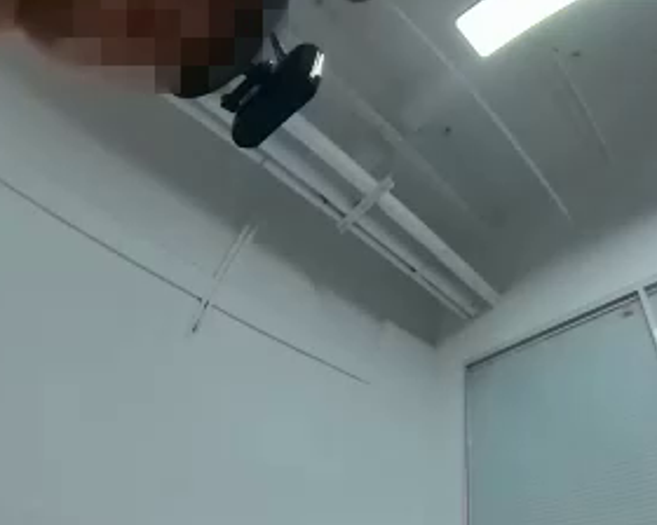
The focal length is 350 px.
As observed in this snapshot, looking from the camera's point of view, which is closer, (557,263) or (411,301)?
(557,263)

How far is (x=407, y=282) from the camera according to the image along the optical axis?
99.05 inches

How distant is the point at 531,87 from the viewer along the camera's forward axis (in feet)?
6.677

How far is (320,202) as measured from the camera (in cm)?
191.8

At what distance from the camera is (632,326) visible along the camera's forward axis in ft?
3.741

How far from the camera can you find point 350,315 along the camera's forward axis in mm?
2055

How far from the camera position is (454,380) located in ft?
6.262

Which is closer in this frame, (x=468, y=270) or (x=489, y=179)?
(x=468, y=270)

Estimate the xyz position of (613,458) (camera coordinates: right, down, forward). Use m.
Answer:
(1.015, 0.696, 0.874)

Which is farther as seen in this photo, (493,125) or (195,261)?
(493,125)

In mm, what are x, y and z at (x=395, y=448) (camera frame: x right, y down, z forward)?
(280, 919, 1621)

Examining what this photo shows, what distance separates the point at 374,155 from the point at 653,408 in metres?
2.274

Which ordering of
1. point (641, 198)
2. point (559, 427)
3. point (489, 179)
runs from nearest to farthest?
point (559, 427) < point (641, 198) < point (489, 179)

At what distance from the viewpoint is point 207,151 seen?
2.232 m

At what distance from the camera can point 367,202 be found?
175.5 cm

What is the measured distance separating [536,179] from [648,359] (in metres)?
1.671

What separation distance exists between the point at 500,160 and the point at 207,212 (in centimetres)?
184.8

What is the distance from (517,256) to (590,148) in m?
0.948

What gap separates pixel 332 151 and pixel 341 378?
1067 mm

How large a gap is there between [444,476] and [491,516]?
14.47 inches

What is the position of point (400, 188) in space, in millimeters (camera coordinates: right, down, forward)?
(481, -536, 2632)

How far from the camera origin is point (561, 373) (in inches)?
52.08

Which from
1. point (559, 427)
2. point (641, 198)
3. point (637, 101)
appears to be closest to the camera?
point (559, 427)
